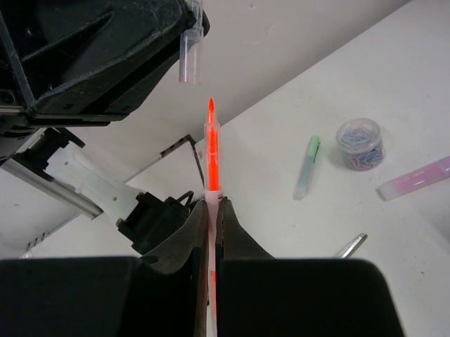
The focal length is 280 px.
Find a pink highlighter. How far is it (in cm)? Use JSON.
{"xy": [436, 171], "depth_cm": 34.3}
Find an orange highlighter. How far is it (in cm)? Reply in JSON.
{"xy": [213, 189], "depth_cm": 13.9}
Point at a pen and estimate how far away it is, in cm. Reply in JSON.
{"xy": [305, 177], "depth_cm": 44.4}
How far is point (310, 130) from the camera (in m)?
0.51
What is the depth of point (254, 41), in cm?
59.7
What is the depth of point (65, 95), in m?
0.12
